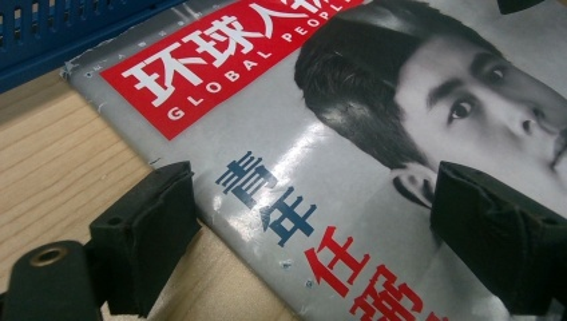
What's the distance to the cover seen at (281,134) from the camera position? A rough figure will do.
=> Judging by eye, the cover seen at (281,134) is 0.11 m from the camera.
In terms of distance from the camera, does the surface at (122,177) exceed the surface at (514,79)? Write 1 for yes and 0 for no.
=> 0
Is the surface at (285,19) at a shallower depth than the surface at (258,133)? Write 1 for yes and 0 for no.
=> 0
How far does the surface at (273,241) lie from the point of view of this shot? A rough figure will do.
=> The depth of the surface at (273,241) is 0.09 m.
